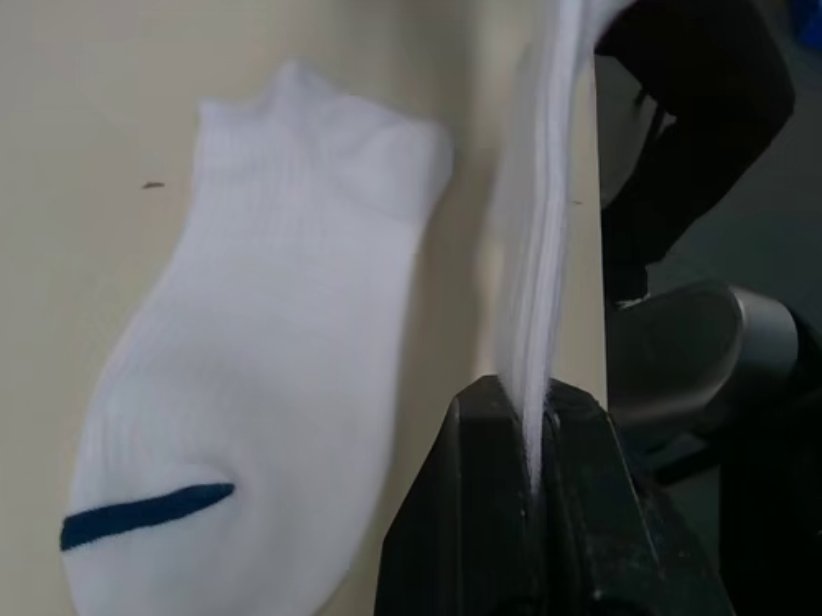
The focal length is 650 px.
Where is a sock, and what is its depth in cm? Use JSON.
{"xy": [233, 457], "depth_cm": 17.0}
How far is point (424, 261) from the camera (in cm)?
22.3
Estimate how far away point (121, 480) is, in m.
0.162
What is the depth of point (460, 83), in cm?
28.8
